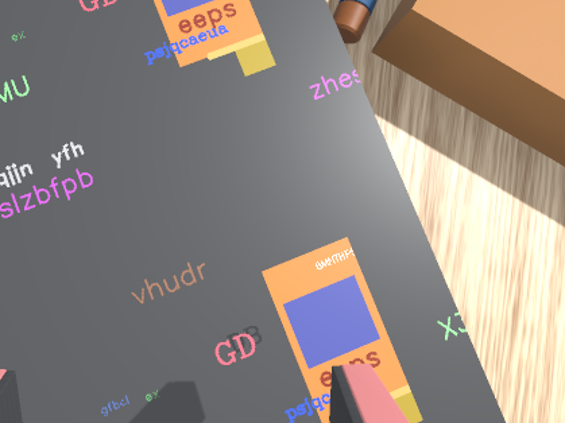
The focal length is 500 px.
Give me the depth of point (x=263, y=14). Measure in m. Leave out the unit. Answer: 0.160
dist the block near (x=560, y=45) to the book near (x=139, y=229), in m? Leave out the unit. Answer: 0.147
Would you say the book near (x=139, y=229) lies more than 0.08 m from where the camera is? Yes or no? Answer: Yes
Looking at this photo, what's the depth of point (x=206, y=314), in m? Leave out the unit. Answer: 0.153
